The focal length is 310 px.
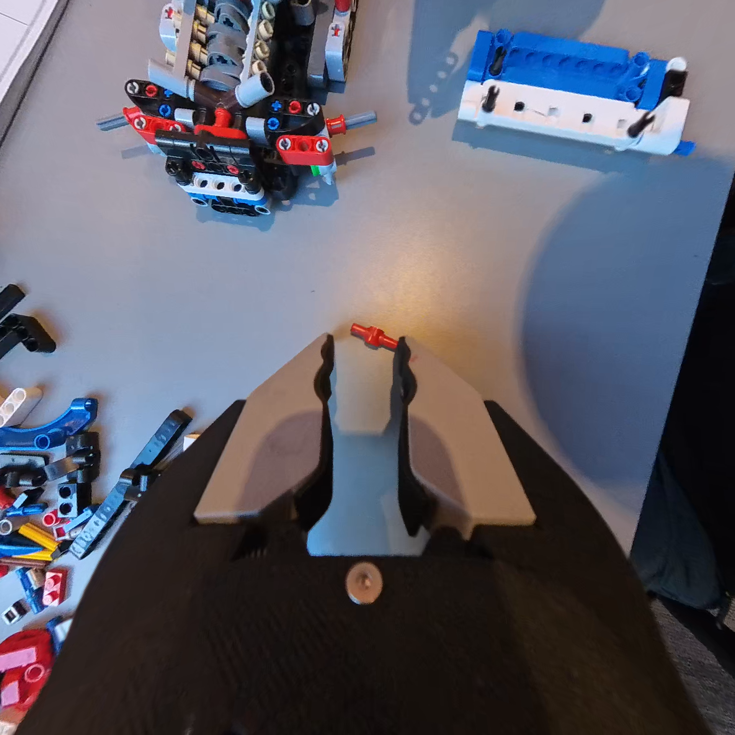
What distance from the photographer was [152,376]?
0.523 ft

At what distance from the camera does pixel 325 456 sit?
0.08m

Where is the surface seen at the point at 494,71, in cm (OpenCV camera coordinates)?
(6.0, -14.0, 14.6)

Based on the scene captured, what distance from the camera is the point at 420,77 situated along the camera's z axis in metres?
0.16

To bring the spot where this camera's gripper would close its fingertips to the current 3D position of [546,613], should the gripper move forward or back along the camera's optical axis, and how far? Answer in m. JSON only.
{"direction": "back", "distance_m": 0.106}

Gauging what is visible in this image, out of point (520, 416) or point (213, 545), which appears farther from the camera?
point (520, 416)

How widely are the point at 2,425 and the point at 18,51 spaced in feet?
0.63

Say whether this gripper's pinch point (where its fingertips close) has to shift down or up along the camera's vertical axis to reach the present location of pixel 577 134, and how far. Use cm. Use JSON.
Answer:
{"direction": "up", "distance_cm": 9.1}

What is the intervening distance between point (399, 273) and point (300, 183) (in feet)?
0.23

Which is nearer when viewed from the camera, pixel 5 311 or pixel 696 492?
pixel 5 311

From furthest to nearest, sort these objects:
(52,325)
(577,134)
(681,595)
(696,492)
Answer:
(681,595) > (696,492) > (52,325) > (577,134)

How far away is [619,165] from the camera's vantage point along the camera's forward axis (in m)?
0.15

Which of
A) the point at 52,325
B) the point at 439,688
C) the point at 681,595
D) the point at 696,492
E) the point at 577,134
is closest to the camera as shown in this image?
the point at 439,688

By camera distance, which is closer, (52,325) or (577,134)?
(577,134)

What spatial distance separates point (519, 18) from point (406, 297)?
152mm

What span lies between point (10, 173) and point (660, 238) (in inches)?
13.19

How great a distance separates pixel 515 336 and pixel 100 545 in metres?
0.23

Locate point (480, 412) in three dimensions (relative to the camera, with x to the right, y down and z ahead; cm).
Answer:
(3.3, 1.3, 9.0)

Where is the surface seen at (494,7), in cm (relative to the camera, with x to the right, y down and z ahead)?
(6.4, -18.3, 15.6)

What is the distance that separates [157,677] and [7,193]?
0.24m

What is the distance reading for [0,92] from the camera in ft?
0.52

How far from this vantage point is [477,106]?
0.14 meters

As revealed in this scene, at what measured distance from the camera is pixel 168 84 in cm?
12.5

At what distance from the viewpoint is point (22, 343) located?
0.505ft

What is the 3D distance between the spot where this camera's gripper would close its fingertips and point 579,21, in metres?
0.19

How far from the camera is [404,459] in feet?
0.25

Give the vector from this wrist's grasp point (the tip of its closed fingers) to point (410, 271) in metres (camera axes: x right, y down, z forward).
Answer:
(0.022, -0.033, 0.004)
